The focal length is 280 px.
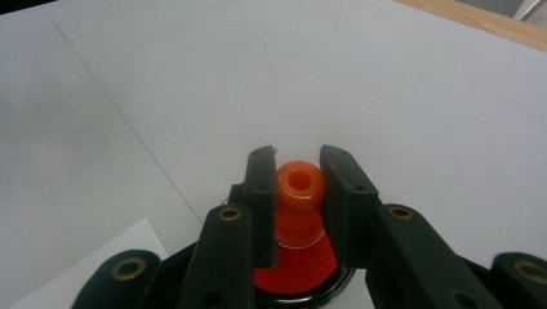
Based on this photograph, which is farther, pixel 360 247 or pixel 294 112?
pixel 294 112

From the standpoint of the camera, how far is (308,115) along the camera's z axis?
0.196 m

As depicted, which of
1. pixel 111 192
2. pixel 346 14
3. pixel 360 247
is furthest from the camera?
pixel 346 14

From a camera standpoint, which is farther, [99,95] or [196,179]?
[99,95]

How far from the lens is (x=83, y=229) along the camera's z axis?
147 mm

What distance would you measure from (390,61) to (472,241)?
0.156 m

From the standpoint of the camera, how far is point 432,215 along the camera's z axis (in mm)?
145

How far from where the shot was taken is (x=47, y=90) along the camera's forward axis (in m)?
0.223

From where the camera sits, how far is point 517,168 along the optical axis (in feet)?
0.531

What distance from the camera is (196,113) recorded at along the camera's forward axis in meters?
0.200

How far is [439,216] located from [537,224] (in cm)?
4.7

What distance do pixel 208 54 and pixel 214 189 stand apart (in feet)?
0.465

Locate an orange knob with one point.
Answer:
(298, 193)

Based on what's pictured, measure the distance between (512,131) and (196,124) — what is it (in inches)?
8.20

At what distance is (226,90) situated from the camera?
0.215 metres

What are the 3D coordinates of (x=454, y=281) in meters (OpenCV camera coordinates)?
(0.032, 0.022, 0.048)

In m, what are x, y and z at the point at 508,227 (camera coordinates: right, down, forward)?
(0.118, 0.037, 0.140)

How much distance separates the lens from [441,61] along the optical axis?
9.14 inches
